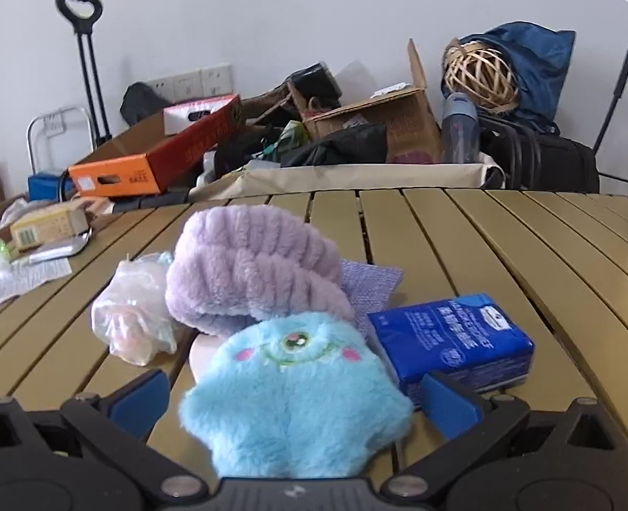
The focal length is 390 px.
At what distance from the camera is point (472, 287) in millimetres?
271

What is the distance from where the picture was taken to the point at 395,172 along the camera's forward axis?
0.551 meters

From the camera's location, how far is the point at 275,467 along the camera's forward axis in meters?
0.123

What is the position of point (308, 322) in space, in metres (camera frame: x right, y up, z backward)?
(-0.002, -0.029, -0.167)

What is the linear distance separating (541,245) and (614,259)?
0.080m

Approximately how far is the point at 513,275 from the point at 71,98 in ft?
4.253

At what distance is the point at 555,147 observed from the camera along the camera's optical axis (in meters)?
0.650

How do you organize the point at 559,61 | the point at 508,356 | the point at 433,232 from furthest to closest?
the point at 559,61 > the point at 433,232 > the point at 508,356

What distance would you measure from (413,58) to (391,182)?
312mm

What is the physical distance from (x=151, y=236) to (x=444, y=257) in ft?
1.082

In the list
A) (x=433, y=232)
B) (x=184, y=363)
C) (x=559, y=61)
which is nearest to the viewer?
(x=184, y=363)

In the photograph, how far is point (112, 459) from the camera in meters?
0.057

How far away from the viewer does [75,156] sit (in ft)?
3.498

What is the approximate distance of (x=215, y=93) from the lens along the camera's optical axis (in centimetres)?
100.7

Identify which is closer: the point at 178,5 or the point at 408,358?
the point at 408,358

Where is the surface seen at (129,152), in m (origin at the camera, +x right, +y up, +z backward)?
(-0.410, 0.237, -0.775)

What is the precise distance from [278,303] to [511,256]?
0.769 feet

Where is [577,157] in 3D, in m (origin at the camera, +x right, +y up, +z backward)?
(0.553, 0.214, -0.651)

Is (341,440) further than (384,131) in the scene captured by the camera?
No

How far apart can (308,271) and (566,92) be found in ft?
3.774

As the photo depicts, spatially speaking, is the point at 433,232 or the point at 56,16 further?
the point at 56,16

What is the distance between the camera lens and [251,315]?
17.6 cm

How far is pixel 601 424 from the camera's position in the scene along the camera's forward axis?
0.211 feet
